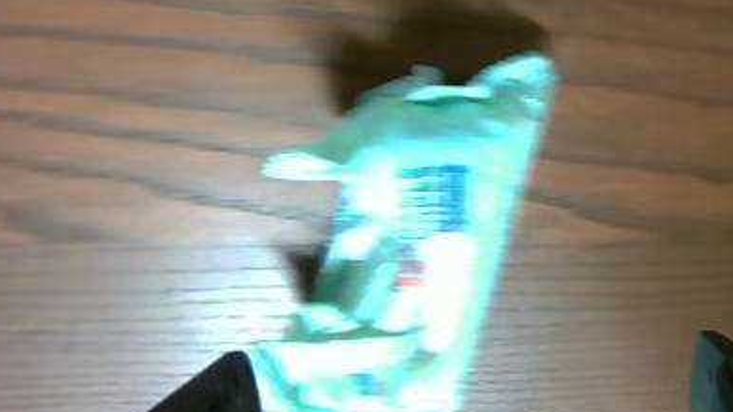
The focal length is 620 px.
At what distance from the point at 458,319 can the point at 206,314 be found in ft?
0.298

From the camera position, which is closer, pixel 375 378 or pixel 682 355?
pixel 375 378

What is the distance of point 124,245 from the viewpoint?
0.207 meters

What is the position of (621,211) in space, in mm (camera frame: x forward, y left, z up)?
(196, -85, -2)

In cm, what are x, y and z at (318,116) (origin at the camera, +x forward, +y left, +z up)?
(19.0, 1.4, 2.7)

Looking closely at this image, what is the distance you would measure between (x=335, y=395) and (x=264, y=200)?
0.209ft

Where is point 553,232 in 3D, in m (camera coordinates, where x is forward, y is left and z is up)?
(0.200, -0.063, -0.009)

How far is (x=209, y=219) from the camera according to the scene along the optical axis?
203 millimetres

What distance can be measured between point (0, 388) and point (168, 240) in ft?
0.259

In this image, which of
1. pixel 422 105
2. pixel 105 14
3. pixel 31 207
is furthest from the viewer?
pixel 31 207

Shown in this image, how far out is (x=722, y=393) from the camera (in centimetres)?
7.9

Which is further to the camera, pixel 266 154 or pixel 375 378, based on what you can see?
pixel 266 154

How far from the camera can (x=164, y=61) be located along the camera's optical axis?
187mm

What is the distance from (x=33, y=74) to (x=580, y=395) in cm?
20.6

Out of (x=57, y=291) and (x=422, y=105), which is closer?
(x=422, y=105)

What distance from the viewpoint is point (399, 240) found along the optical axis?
160mm

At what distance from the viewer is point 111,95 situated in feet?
0.628

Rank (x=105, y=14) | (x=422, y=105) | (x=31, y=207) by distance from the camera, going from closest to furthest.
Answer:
(x=422, y=105), (x=105, y=14), (x=31, y=207)

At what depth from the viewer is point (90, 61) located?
0.188 m

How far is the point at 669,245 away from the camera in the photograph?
0.200 metres

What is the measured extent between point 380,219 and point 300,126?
4.7 cm

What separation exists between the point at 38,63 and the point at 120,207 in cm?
4.7

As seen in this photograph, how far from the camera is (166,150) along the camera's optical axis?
19.6 cm
